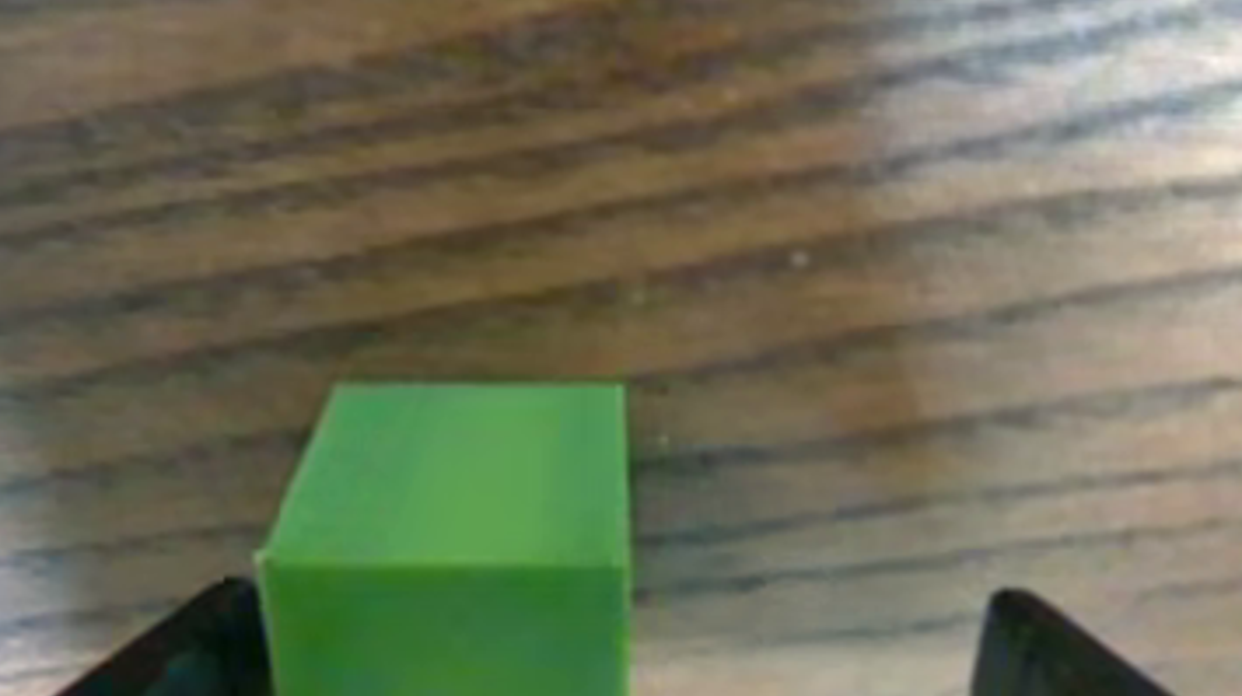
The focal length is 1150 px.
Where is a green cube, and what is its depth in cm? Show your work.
Location: (449, 606)
Edge pixels: (260, 606), (631, 606)
Apparent size = 631 - 260 = 371 px
Actual size ~ 2.5 cm
Depth = focal length * actual size / apparent size = 1150 * 2.5 / 371 = 7.7 cm
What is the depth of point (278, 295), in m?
0.099
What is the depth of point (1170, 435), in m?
0.106
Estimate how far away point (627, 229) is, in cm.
9.7
